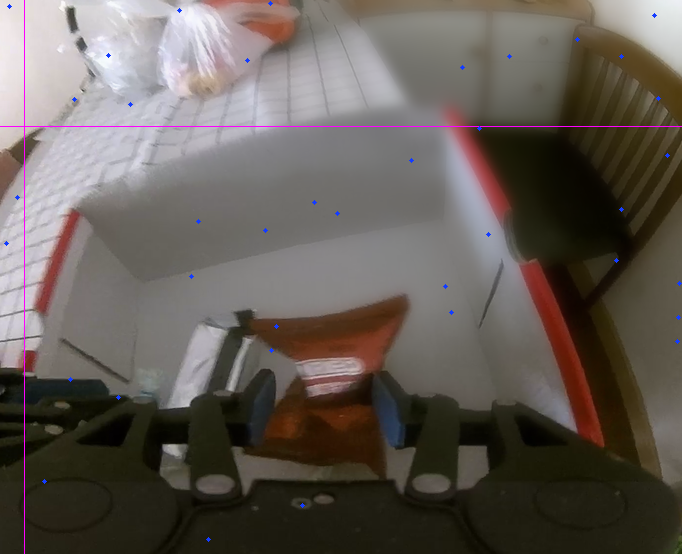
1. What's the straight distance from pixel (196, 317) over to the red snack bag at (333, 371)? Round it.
approx. 7 in
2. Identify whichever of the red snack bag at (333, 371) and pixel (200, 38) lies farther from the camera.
pixel (200, 38)
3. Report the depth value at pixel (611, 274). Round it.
approx. 28 in
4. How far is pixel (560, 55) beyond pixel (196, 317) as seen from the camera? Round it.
approx. 14 in
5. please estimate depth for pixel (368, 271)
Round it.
approx. 10 in
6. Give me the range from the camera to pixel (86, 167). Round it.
approx. 18 in
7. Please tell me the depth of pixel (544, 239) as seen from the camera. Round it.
approx. 24 in
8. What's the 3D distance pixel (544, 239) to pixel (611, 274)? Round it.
approx. 11 in
